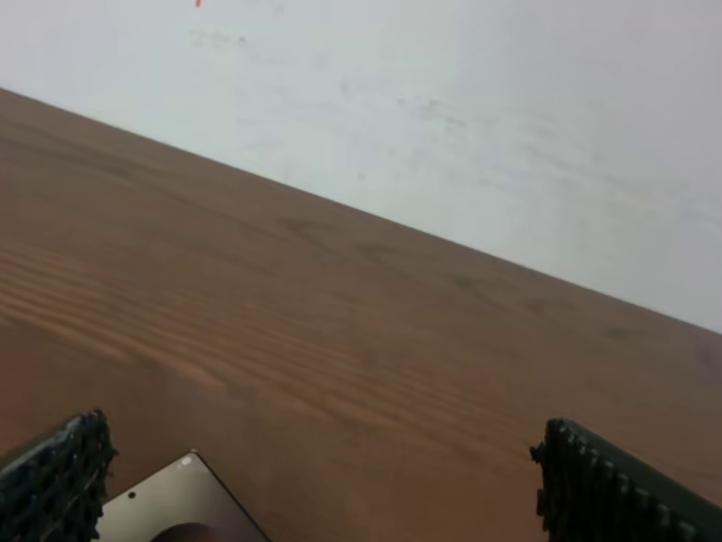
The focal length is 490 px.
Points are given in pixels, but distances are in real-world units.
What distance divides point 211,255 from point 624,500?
0.393 metres

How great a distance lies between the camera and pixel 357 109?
1.828ft

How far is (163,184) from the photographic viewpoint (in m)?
0.493

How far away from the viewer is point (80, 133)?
52.1 centimetres

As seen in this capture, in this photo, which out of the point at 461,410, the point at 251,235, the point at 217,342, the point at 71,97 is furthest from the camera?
the point at 71,97

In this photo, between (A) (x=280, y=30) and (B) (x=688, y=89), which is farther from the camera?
(B) (x=688, y=89)

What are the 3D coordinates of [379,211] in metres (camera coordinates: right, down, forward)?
(0.023, -0.075, 0.622)

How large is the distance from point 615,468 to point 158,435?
250 millimetres

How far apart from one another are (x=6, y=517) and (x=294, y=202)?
0.520m

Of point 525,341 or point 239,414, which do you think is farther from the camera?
point 525,341

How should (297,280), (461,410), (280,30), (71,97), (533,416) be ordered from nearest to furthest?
1. (461,410)
2. (533,416)
3. (297,280)
4. (280,30)
5. (71,97)

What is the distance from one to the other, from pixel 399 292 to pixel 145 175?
0.289 metres

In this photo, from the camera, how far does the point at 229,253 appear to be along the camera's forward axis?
435 mm

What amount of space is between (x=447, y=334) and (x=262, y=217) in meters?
0.223

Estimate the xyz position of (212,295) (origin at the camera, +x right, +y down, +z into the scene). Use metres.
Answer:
(-0.116, 0.019, 0.378)

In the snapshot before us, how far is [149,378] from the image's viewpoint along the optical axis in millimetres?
293

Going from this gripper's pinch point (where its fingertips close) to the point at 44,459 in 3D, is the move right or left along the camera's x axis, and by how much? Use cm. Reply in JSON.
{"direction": "left", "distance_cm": 4.3}

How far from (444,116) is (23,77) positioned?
1.593ft

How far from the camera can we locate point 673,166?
1.977 feet

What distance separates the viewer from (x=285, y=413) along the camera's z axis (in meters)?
0.310

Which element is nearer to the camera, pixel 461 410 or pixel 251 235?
pixel 461 410

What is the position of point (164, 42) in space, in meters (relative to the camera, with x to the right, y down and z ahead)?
(-0.214, -0.248, 0.519)

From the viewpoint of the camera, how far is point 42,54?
526mm

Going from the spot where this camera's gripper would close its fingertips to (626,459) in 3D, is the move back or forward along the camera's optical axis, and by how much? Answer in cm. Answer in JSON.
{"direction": "back", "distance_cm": 1.9}

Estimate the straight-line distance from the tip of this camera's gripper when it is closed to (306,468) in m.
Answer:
0.206

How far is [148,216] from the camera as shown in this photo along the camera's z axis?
0.436 meters

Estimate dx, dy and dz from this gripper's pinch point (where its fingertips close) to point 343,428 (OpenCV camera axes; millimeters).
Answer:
(-6, 69, 224)
